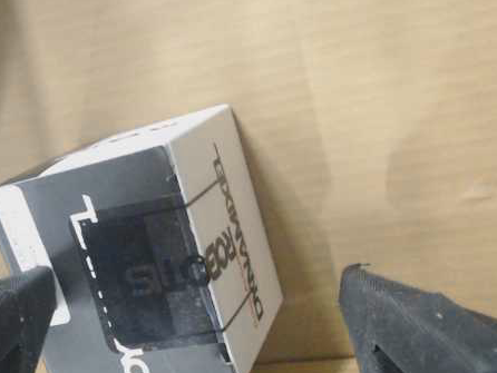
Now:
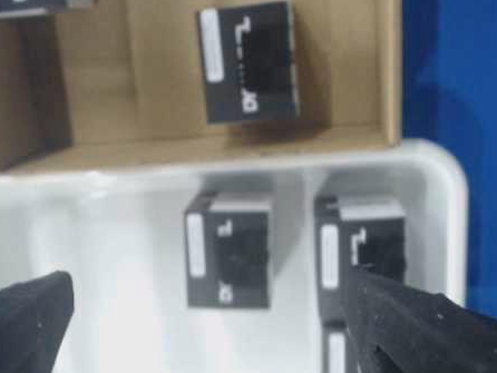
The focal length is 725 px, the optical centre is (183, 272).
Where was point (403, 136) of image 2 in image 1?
out of view
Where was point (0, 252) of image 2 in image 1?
out of view
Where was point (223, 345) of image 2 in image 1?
out of view
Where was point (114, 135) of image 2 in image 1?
hidden
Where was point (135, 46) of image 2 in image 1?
hidden
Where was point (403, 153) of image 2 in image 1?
out of view
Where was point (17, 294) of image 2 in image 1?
on the gripper
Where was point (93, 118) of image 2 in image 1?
out of view
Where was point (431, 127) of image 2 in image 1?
out of view
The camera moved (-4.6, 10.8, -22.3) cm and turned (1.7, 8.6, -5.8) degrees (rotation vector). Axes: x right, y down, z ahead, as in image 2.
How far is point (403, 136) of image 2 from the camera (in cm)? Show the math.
In image 1: out of view, so can't triangulate
Depth by eye ≈ 41.7 cm
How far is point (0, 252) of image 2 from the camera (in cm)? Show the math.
In image 1: out of view, so can't triangulate
Depth by eye ≈ 45.5 cm
